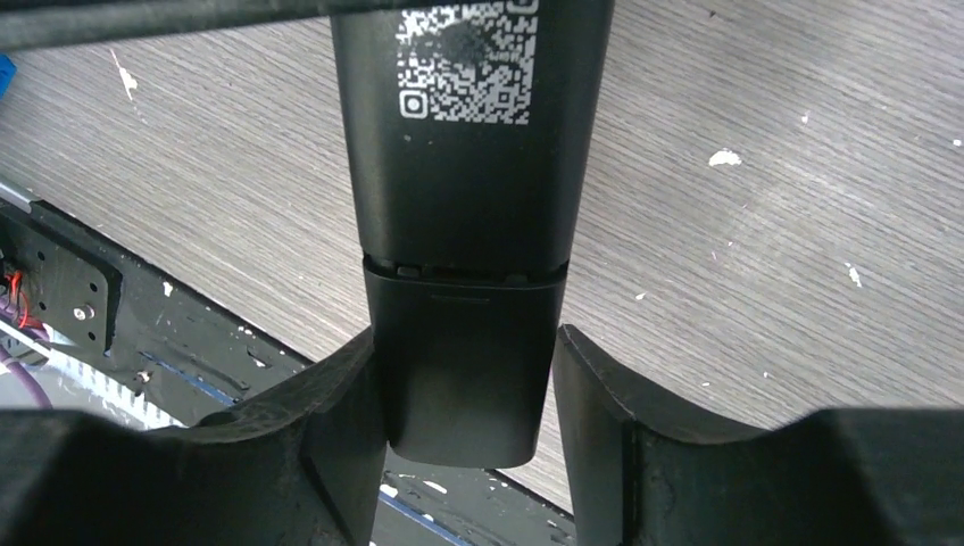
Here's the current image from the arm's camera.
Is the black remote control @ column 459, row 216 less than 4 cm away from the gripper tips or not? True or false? false
